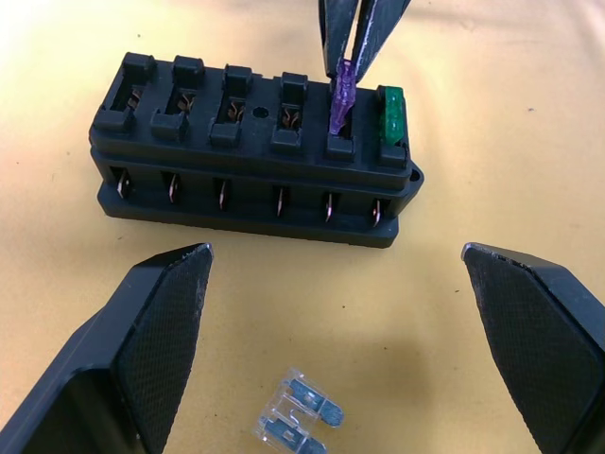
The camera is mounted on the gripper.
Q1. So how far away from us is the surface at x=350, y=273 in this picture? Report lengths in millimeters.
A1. Looks like 122 mm.

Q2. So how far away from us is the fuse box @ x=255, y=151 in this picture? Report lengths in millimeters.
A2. Looks like 107 mm.

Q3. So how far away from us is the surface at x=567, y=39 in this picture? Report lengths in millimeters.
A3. Looks like 193 mm.

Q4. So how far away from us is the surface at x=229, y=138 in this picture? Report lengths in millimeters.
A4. Looks like 105 mm.

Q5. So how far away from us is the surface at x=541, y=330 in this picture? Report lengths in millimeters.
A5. Looks like 70 mm.

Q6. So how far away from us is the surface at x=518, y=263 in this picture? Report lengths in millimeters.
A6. Looks like 78 mm.

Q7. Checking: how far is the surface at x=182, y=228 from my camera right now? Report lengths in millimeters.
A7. 125 mm from the camera.

